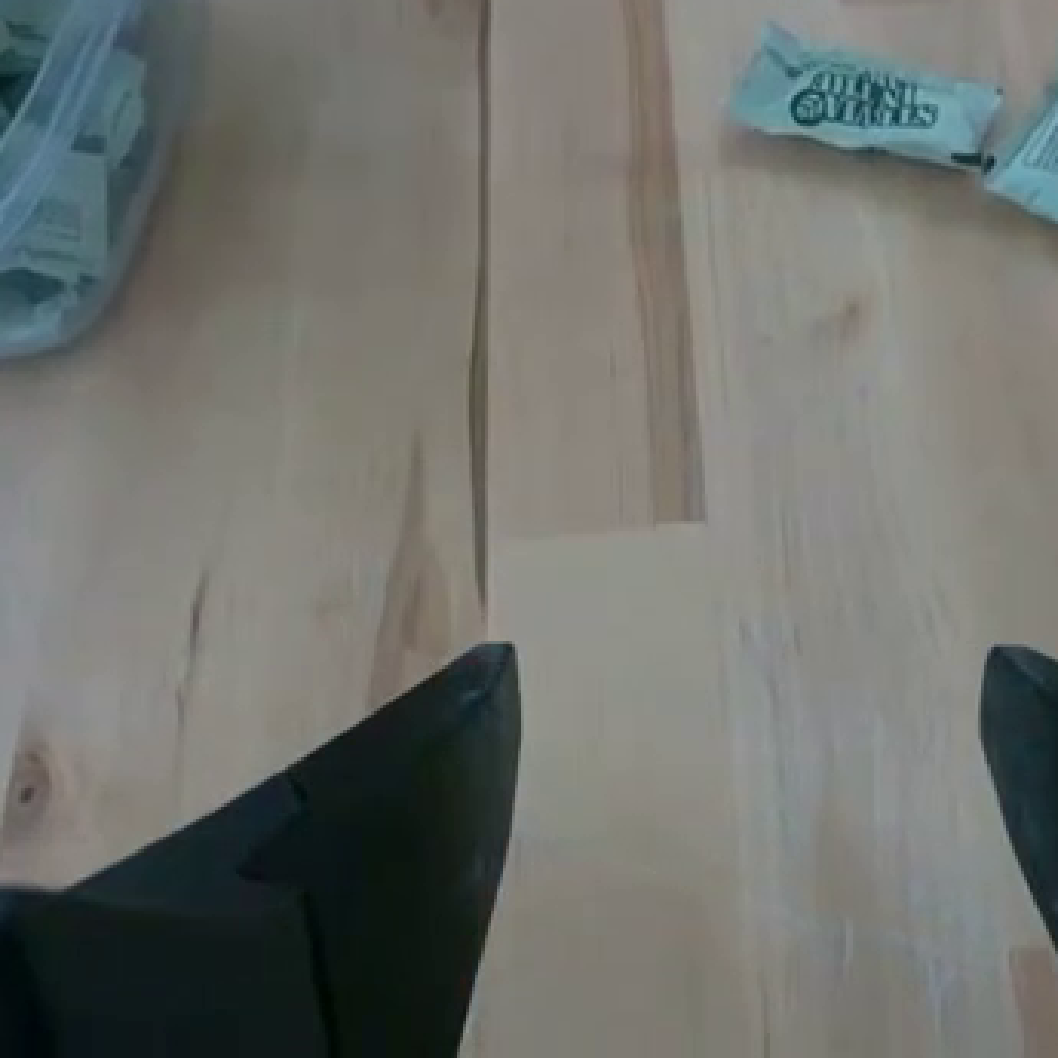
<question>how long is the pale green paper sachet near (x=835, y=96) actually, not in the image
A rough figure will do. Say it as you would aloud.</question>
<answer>Fifty-five millimetres</answer>
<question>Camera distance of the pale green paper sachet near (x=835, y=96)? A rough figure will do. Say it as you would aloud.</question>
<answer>Two hundred twenty-five millimetres</answer>
